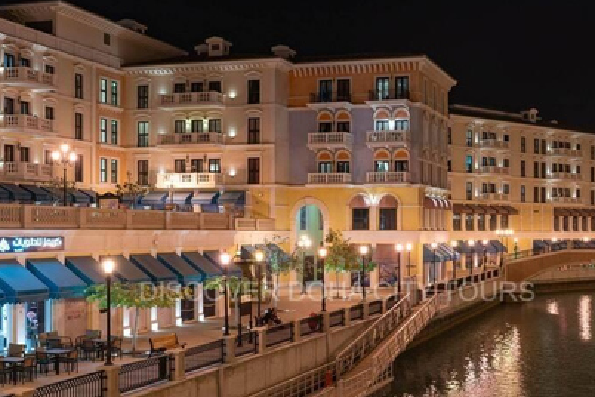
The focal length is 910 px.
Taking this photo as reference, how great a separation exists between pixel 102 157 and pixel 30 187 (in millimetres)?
12288

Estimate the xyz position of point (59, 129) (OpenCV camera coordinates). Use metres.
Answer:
(-15.53, -4.49, 61.20)

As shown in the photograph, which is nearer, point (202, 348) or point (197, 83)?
point (202, 348)

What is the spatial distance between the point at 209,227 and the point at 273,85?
23256 millimetres

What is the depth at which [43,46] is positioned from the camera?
58770mm

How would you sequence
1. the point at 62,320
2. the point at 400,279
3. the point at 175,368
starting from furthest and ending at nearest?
the point at 400,279 → the point at 62,320 → the point at 175,368

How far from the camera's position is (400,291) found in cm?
5725

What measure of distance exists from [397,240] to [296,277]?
327 inches

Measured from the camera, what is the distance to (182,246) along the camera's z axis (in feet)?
145

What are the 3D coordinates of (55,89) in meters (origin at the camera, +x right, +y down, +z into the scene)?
(-15.31, -6.88, 59.36)

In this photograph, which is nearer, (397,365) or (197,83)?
(397,365)

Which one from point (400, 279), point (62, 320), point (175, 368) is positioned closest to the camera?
point (175, 368)

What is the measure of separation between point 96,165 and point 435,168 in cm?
2721

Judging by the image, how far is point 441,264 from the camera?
257 ft

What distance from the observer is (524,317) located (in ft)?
223

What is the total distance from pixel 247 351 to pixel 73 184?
31.2 m

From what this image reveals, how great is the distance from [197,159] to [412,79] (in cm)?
1729

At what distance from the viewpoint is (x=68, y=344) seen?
31.3 metres

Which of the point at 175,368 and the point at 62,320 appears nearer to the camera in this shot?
the point at 175,368

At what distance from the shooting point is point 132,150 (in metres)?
70.2

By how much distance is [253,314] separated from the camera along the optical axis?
154 ft

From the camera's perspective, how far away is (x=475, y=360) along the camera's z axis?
4758 cm

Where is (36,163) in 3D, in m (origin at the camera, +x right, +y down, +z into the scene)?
(-16.31, -2.15, 58.48)
